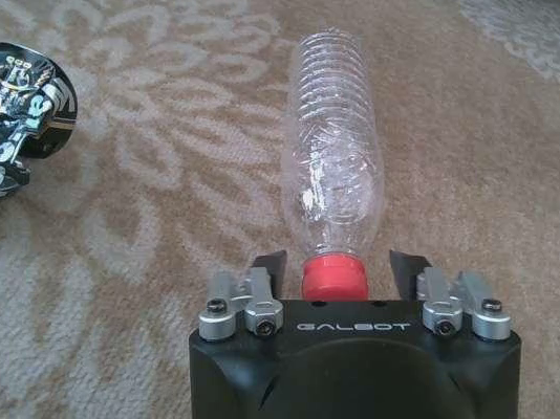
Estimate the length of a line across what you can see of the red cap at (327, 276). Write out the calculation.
Real size ≈ 3.0 cm
Opposite edges: (302, 276), (366, 276)
Size in the image = 366 - 302 = 64 px
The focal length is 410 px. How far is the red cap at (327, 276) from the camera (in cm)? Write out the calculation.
Distance = focal length × real size / size in the image = 410 × 3.0 / 64 = 19.2 cm
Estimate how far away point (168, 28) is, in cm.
35.1
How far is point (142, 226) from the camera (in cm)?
22.0
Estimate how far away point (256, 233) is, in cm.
24.1
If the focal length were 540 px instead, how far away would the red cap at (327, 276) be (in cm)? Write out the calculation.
Distance = focal length × real size / size in the image = 540 × 3.0 / 64 = 25.3 cm
